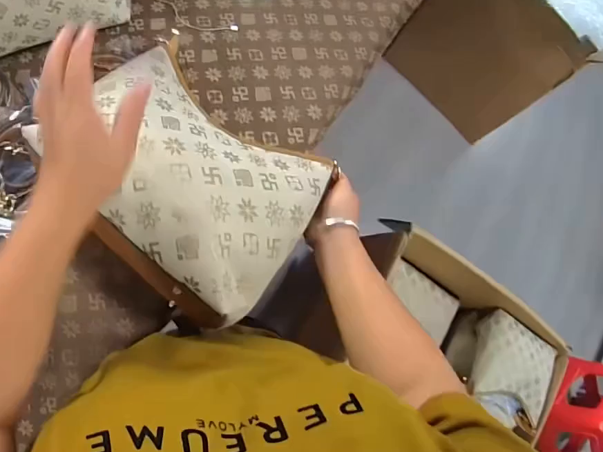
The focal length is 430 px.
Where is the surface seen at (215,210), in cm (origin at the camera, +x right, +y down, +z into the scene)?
(-7.7, -1.4, 37.6)

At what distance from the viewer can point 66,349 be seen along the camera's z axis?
0.437 meters

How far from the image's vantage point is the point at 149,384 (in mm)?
263

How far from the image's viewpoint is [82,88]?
0.875 ft

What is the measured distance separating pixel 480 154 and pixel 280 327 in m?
0.983

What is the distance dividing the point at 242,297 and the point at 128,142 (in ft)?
0.583

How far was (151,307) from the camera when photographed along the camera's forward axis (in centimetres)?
48.3

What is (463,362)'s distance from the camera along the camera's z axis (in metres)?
1.138

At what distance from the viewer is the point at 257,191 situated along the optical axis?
16.23 inches

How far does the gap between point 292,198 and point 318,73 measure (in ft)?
0.821

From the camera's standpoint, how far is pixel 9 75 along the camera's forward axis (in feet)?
1.521

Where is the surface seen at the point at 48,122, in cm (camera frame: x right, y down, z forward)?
(-18.3, -7.8, 26.7)

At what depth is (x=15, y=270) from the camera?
23.7 cm

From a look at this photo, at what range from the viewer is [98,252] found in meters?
0.468

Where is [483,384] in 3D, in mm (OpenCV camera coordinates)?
(485, 379, 947)
